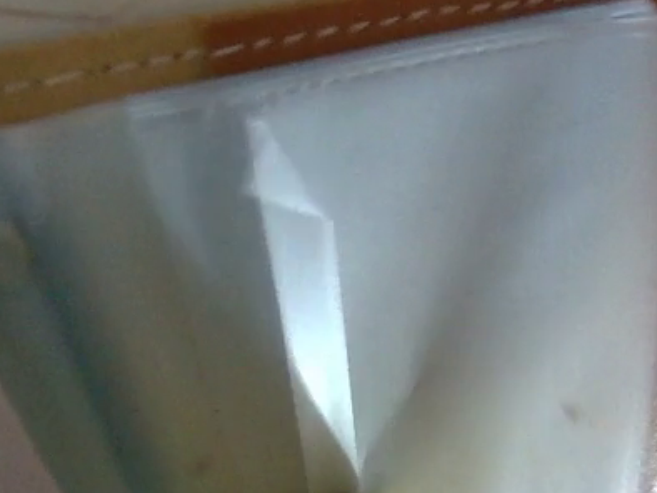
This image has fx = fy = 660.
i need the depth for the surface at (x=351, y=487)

0.085 m

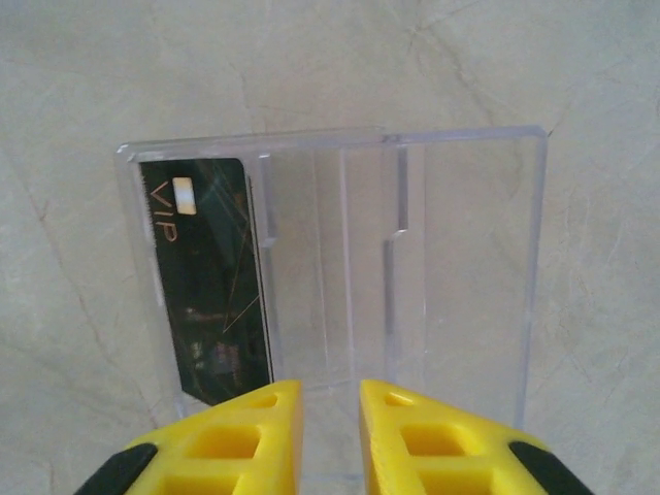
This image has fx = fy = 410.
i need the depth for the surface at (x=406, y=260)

0.168 m

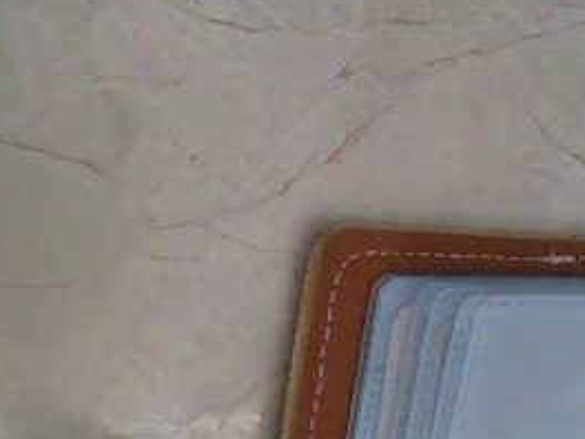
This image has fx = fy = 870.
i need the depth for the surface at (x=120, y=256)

0.120 m

